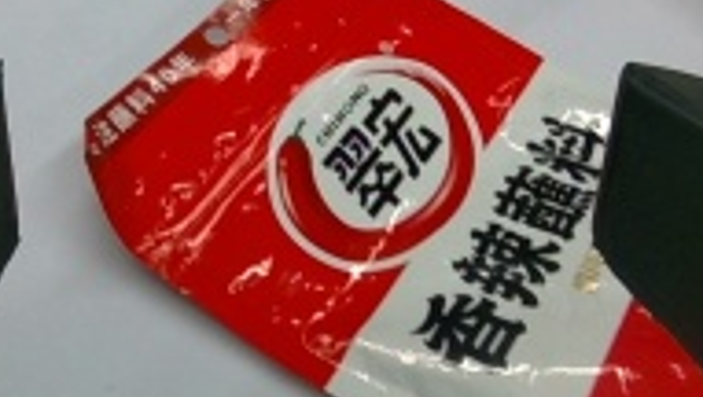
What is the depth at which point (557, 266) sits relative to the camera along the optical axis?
242 mm

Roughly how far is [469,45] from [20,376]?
0.620ft

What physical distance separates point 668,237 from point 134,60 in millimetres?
216

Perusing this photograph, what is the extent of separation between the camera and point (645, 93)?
0.317 ft

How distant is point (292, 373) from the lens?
0.718 ft

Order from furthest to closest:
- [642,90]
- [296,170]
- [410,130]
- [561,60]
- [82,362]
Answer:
[561,60], [410,130], [296,170], [82,362], [642,90]

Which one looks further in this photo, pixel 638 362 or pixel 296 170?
pixel 296 170

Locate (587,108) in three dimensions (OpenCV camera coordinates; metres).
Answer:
(0.081, -0.032, 0.290)

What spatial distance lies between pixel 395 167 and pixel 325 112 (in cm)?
2.9

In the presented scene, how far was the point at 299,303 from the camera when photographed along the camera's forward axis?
0.23m

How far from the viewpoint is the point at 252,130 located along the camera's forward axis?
0.25 meters

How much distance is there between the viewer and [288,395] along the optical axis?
216mm

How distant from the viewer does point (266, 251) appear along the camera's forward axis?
0.759ft

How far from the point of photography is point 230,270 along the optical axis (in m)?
0.23

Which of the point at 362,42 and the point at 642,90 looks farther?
the point at 362,42

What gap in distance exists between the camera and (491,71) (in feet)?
0.96

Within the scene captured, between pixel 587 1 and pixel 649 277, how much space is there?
0.823 feet

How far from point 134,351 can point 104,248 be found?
3.4cm

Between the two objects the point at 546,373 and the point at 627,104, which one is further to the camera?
the point at 546,373

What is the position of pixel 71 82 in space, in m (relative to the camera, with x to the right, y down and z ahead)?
(-0.096, -0.040, 0.263)

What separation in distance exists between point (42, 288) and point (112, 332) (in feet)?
0.08

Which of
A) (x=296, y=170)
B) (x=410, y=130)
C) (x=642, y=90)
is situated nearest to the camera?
(x=642, y=90)

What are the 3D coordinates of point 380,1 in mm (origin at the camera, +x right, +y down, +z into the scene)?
(10, -73, 293)
